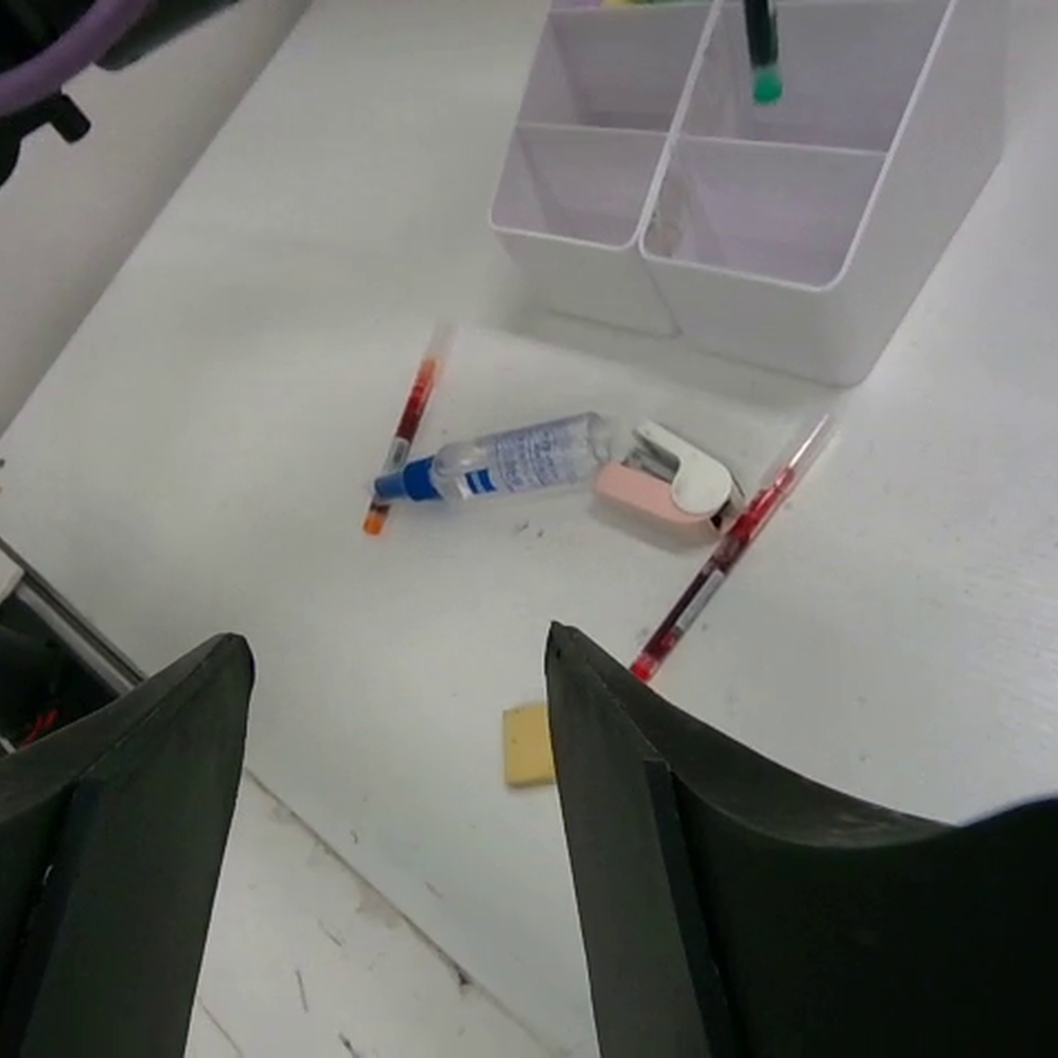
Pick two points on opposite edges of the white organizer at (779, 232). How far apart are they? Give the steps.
Physical span ≈ 21.8 cm
Edge pixels: (497, 192), (977, 192)
Span in pixels = 977 − 497 = 480 px
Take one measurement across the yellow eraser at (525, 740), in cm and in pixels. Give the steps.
Physical span ≈ 3.3 cm
Edge pixels: (521, 707), (531, 783)
Span in pixels = √((531 − 521)² + (783 − 707)²) = 77 px
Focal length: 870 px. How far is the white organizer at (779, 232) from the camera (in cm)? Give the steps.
Depth = focal length × physical span ÷ span in pixels = 870 × 21.8 ÷ 480 = 39.5 cm
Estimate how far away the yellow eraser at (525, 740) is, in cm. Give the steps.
Depth = focal length × physical span ÷ span in pixels = 870 × 3.3 ÷ 77 = 37.3 cm
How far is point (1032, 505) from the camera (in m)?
0.32
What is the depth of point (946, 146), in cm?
34.2
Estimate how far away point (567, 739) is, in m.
0.13
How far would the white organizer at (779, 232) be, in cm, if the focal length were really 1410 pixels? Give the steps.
Depth = focal length × physical span ÷ span in pixels = 1410 × 21.8 ÷ 480 = 64.0 cm
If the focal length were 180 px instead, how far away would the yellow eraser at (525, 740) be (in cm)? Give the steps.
Depth = focal length × physical span ÷ span in pixels = 180 × 3.3 ÷ 77 = 7.7 cm
